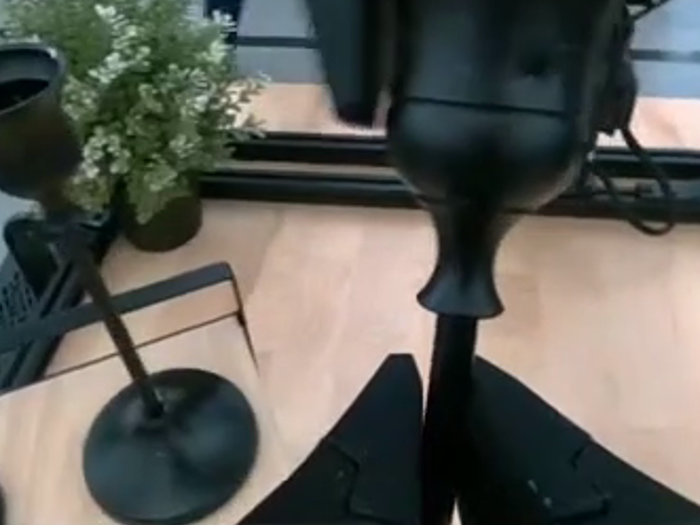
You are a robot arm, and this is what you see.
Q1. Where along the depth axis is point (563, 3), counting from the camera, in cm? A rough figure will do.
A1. Looks like 7 cm.

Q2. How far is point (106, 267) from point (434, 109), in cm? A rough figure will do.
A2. It comes to 52 cm.

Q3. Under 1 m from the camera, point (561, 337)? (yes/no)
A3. Yes

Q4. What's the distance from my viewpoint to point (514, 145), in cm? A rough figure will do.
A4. 7 cm.

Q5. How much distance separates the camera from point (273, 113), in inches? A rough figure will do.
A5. Somewhere near 27 in.

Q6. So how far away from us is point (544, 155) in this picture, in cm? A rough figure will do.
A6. The depth is 7 cm.

